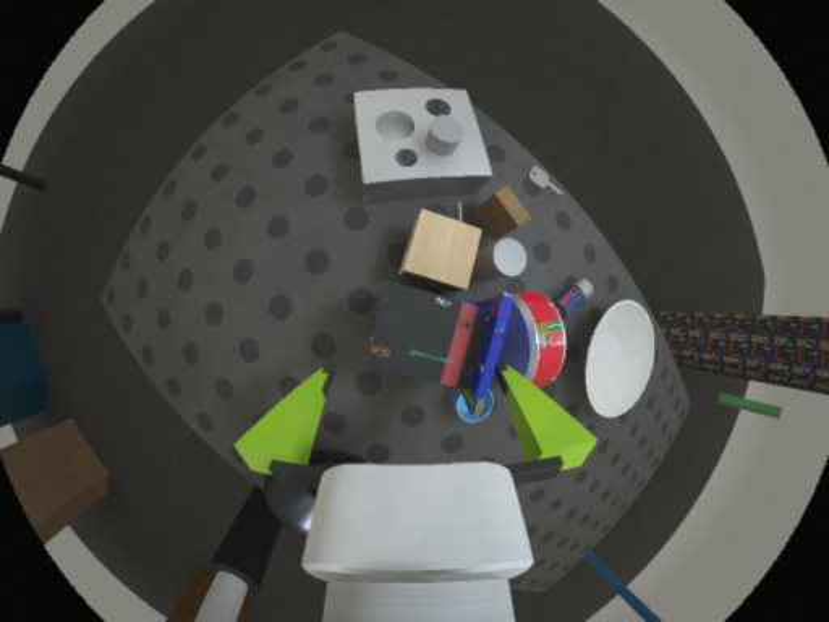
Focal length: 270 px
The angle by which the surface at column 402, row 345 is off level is 0 degrees.
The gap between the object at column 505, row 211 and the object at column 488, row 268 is 1.5 cm.
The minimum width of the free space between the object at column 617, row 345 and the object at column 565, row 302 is 2.6 cm.
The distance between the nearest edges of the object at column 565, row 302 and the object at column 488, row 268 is 6.8 cm.
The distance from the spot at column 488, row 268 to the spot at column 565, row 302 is 10.4 cm.
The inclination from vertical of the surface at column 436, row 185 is 1 degree.
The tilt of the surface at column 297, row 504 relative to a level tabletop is 39 degrees.
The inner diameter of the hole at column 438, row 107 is 2.6 cm.
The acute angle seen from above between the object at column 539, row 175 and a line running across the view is 27 degrees.
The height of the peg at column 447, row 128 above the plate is 2.4 cm.
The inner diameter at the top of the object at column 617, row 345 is 13.6 cm.
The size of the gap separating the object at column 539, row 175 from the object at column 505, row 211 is 7.3 cm.
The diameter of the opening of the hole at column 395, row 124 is 3.5 cm.
